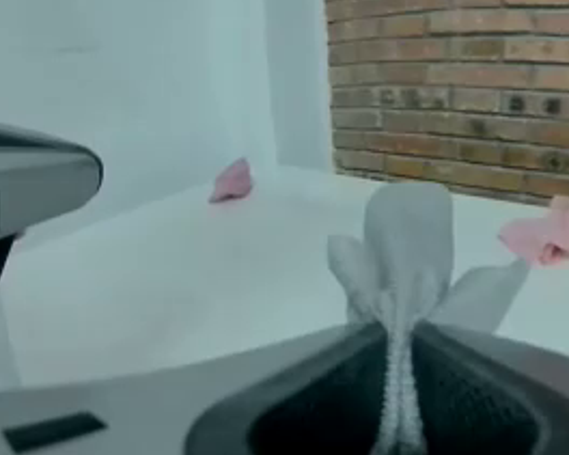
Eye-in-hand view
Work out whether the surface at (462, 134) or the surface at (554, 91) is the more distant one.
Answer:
the surface at (462, 134)
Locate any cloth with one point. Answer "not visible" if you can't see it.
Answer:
(399, 264)
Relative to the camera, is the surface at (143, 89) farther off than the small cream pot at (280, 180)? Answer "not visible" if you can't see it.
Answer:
not visible
